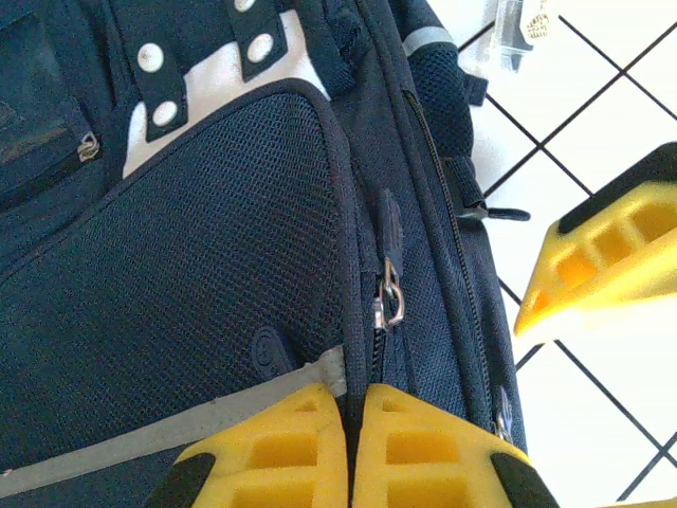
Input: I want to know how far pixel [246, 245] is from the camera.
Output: I'd say 0.121 m.
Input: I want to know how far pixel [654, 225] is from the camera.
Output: I'd say 0.112 m.
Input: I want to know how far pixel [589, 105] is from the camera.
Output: I'd say 0.326 m.
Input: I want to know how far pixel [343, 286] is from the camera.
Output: I'd say 0.094 m.
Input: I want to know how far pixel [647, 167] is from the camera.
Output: I'd say 0.111 m.
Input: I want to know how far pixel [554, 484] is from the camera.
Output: I'd say 0.265 m.
